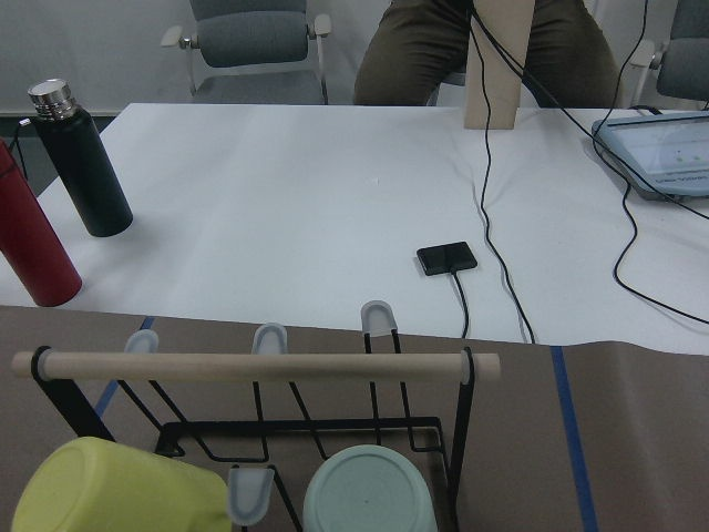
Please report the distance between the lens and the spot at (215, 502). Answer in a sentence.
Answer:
I'd say 0.276 metres.
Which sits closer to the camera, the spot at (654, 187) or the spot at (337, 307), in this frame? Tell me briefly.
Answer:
Going with the spot at (337, 307).
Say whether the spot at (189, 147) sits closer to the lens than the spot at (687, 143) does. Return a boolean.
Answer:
False
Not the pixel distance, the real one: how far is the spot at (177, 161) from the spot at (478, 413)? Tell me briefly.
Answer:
~0.757 metres
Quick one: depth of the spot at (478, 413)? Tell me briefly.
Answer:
0.432 metres from the camera.
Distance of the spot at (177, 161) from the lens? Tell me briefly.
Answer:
Approximately 0.962 metres.
